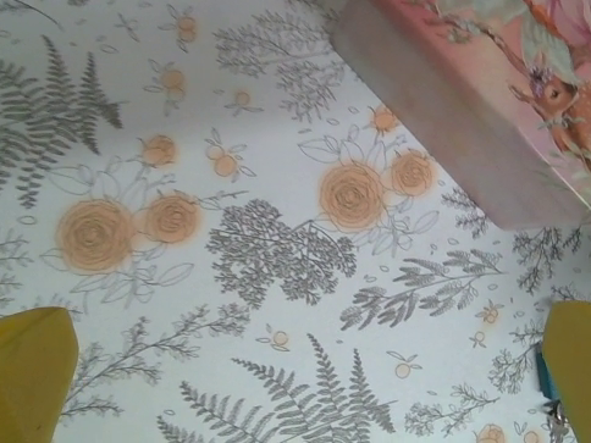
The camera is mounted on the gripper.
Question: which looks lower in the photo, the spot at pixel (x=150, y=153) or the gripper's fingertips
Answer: the gripper's fingertips

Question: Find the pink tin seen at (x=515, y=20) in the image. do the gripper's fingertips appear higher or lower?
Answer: lower

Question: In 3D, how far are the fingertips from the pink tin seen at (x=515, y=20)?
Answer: 0.199 meters

